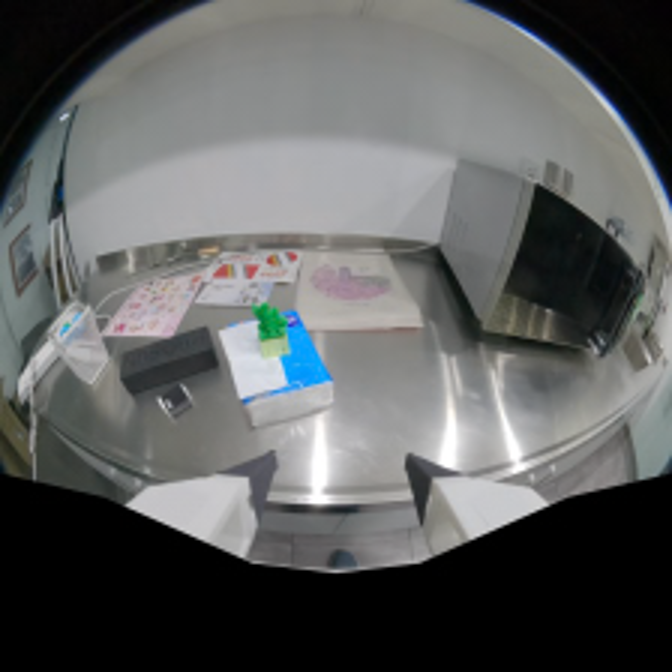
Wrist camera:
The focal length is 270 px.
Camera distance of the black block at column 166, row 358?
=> 0.308 m
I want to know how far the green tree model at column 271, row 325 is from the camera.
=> 0.277 m
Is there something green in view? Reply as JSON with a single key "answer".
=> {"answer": "yes"}
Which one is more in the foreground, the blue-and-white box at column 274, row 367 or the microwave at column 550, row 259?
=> the blue-and-white box
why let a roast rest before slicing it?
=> Resting helps the meat hold on to its juices when it's cut.
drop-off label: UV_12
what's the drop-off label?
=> The drop-off label is UV_12.
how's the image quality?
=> Slightly blurry, with strong fisheye distortion.
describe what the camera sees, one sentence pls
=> A fisheye view of a shiny metal counter with printed sheets, a dark rectangular block, a blue and white item with a small green plant-like object on top, and a microwave-like appliance on the right.
